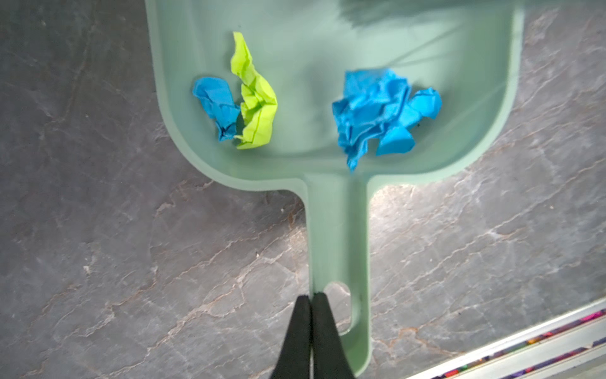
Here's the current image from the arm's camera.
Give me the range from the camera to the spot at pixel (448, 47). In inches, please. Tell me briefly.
Around 4.0 inches.
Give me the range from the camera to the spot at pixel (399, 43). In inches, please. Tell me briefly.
Around 4.1 inches.
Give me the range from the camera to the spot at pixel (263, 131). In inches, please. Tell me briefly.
Around 4.2 inches.
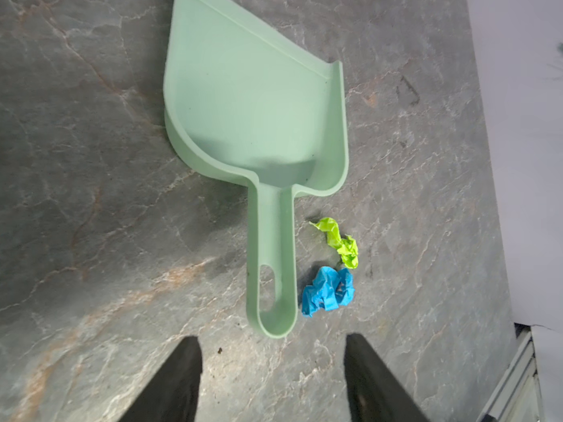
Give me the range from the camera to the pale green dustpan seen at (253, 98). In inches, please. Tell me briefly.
Around 7.7 inches.
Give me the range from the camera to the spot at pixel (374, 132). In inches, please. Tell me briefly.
Around 11.0 inches.
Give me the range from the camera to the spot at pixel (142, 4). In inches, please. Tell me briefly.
Around 6.0 inches.
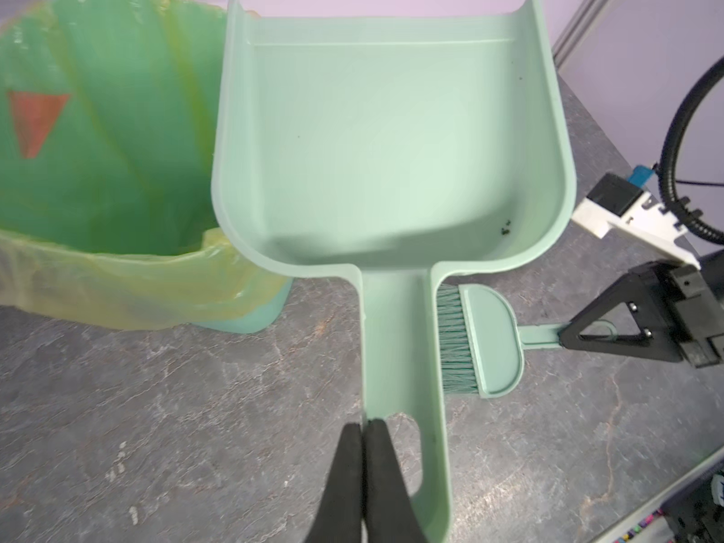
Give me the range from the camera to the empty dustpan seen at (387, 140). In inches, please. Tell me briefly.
Around 5.8 inches.
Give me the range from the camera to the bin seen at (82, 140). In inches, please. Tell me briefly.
Around 10.4 inches.
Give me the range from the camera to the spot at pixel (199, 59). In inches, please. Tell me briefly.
Around 10.7 inches.
